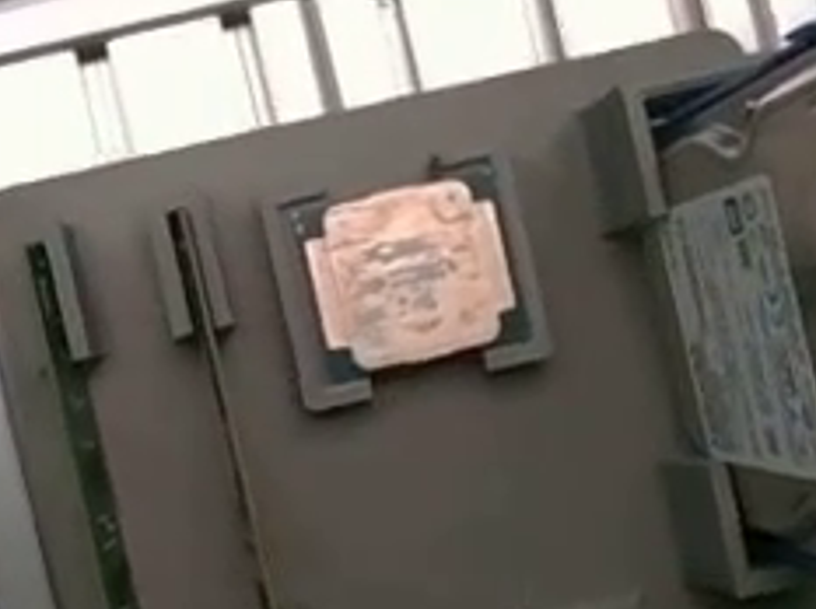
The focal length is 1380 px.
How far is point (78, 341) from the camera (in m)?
0.341
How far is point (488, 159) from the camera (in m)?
0.353
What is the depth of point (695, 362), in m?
0.337
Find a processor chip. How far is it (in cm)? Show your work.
Pixel: (411, 260)
Edge pixels: (316, 298), (507, 251)
Size in pixels = sqrt((507 - 316)^2 + (298 - 251)^2) = 197 px
True size: about 5.0 cm
Distance = focal length * true size / size in pixels = 1380 * 5.0 / 197 = 35.0 cm
